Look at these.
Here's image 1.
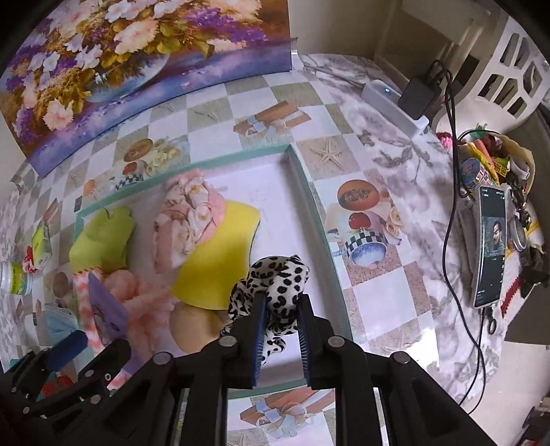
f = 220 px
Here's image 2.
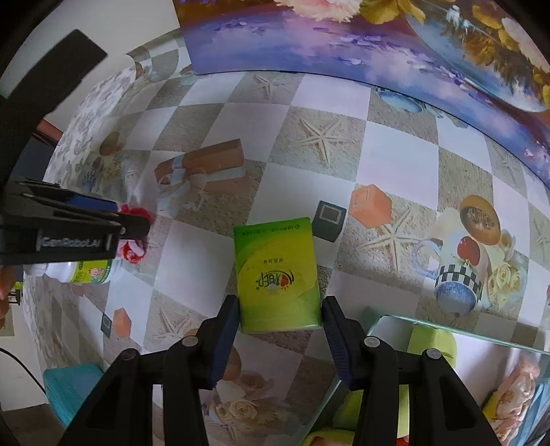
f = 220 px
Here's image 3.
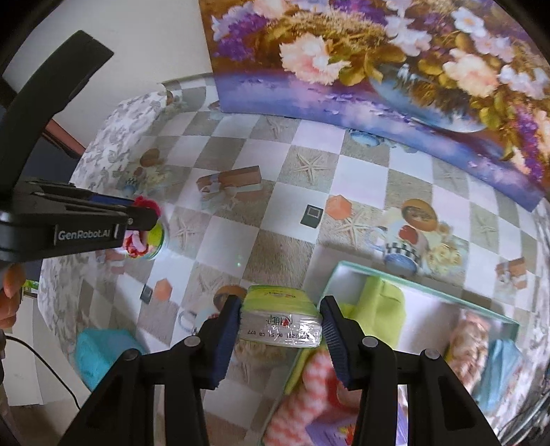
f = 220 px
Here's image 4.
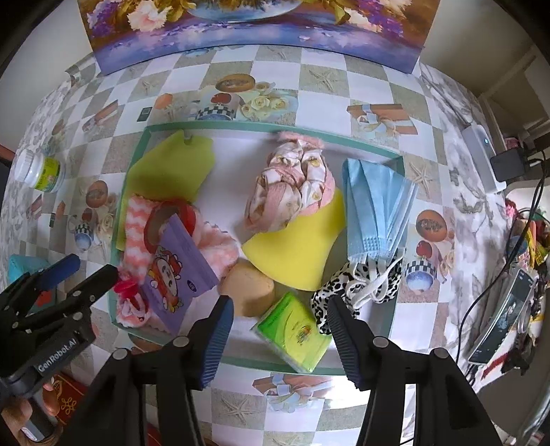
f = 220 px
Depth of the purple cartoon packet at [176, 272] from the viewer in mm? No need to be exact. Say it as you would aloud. One hundred forty-three millimetres.
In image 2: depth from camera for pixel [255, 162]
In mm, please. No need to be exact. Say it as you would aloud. One hundred sixty-five millimetres.
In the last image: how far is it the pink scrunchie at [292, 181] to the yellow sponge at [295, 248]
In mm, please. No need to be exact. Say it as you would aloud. Fifty-six millimetres.
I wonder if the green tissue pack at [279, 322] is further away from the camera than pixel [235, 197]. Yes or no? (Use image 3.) No.
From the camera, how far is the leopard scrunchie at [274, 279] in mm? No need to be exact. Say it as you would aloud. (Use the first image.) One hundred thirteen millimetres.
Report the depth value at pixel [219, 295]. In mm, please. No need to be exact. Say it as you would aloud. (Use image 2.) One hundred forty-six millimetres.
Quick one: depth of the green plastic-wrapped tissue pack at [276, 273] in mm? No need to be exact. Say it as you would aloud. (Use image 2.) One hundred fifteen millimetres.
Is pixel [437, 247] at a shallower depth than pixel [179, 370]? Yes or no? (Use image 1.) No.
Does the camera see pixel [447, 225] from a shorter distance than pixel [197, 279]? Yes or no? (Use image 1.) No.
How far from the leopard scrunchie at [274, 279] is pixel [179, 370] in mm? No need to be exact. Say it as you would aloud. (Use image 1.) Sixty-eight millimetres.
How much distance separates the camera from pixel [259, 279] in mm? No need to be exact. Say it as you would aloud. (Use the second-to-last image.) Two hundred thirty-three millimetres.
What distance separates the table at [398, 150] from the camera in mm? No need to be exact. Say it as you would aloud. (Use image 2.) One hundred forty-four millimetres.
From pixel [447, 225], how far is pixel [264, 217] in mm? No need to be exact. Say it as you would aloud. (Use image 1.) Two hundred forty-six millimetres.
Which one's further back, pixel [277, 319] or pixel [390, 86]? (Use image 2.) Pixel [390, 86].
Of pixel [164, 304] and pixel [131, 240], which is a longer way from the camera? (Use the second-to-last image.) Pixel [164, 304].
